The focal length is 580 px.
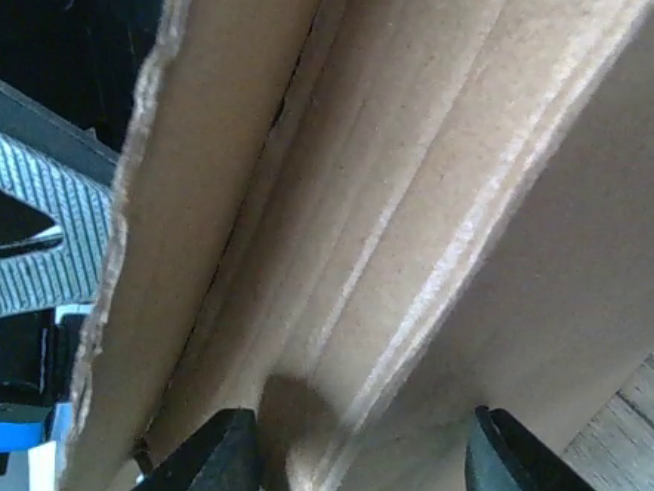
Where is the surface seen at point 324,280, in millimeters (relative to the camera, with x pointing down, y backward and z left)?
(5, -84, 0)

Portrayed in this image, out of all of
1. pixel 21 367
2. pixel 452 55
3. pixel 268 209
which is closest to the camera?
pixel 452 55

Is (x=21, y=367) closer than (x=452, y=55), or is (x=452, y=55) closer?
(x=452, y=55)

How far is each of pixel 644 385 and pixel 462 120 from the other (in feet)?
0.328

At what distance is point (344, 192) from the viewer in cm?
8.1

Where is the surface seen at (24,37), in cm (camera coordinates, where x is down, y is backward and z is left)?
(-5.0, -14.1, 7.3)

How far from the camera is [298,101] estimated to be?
89 millimetres

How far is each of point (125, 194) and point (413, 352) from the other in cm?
4.2

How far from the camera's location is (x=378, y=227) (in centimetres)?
7.7

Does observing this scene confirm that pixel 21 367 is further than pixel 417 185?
Yes

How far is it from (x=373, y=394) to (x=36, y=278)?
0.057 m

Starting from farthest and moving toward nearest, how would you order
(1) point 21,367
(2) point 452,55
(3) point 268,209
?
(1) point 21,367
(3) point 268,209
(2) point 452,55

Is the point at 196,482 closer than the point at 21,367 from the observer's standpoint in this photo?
Yes

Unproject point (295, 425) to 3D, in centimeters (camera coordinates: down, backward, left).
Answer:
(2.8, -9.0, 0.5)

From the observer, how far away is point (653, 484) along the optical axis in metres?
0.128

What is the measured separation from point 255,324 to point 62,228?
0.109 feet

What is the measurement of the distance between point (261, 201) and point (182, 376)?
43 millimetres

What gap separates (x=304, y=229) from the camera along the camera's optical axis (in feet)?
0.288

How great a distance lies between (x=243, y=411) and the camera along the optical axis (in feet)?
0.299

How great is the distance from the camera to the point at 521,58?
6.1 cm

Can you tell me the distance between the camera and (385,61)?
7.5 cm

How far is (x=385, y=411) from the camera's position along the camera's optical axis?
78 millimetres

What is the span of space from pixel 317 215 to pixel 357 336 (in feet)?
0.062
